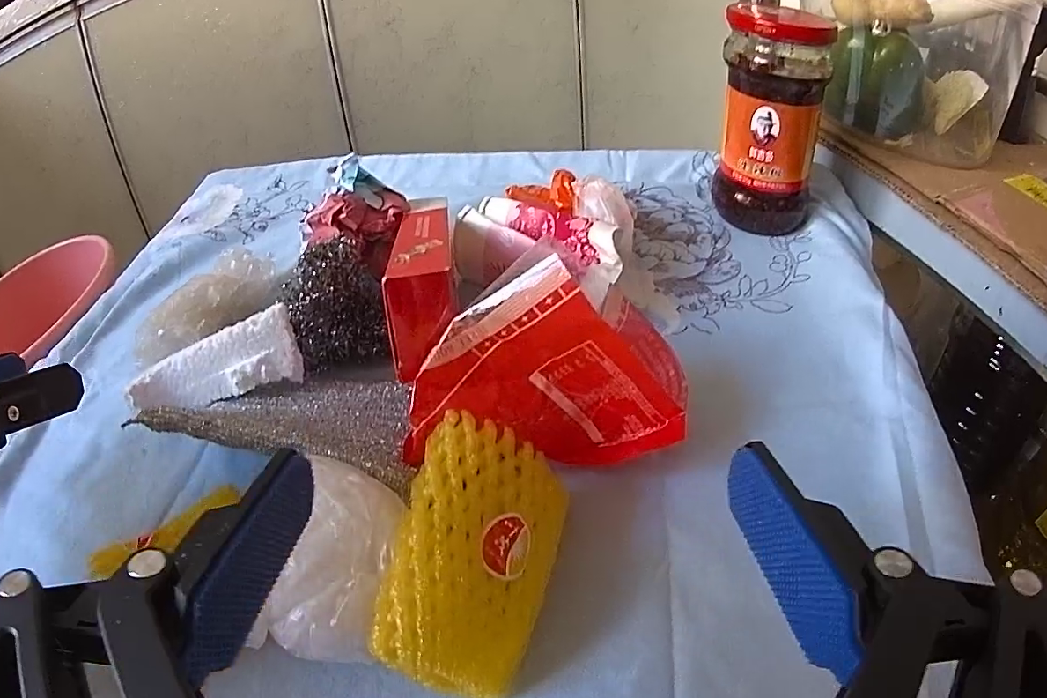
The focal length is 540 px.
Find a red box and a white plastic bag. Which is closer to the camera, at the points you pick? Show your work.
Red box: pixel (418, 283), depth ≈ 17.8 cm
White plastic bag: pixel (320, 605), depth ≈ 12.0 cm
Compare the depths: 12.0 < 17.8
Answer: white plastic bag
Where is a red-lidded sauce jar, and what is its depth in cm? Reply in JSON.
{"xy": [775, 48], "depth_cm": 24.3}
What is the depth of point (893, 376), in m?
0.20
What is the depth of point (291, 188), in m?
0.40
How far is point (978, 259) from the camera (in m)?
0.24
